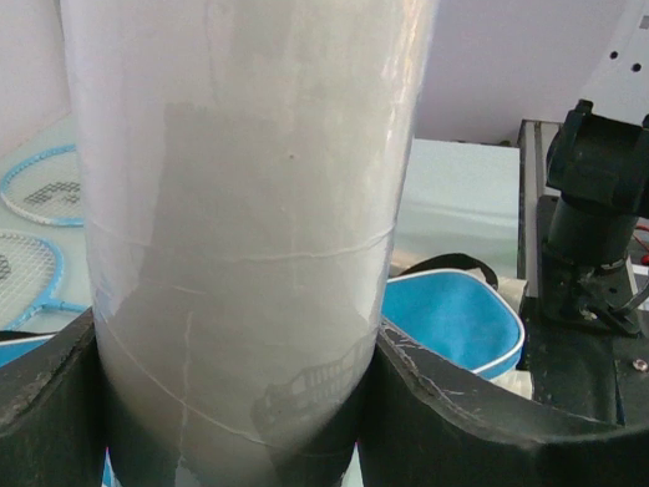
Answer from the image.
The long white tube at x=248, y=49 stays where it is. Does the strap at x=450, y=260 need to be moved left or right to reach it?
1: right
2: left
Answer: 2
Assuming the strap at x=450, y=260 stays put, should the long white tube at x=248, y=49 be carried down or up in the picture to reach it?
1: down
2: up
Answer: 1
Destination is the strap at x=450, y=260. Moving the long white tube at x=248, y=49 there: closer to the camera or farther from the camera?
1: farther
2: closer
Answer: 1
